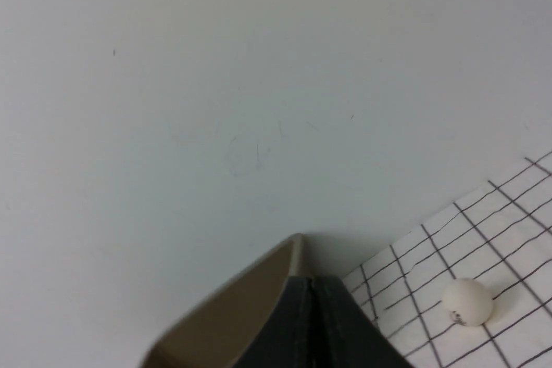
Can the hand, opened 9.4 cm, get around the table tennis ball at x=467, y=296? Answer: yes
